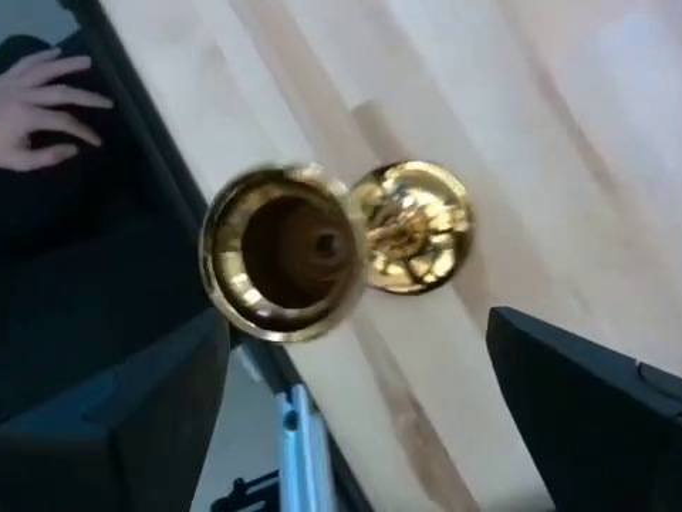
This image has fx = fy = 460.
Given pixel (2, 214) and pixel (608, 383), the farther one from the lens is pixel (2, 214).
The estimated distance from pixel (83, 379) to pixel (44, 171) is 10.3 inches.
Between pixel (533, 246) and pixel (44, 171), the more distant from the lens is pixel (44, 171).
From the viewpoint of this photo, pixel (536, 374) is 3.5 inches away.
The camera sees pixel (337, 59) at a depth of 9.5 inches.
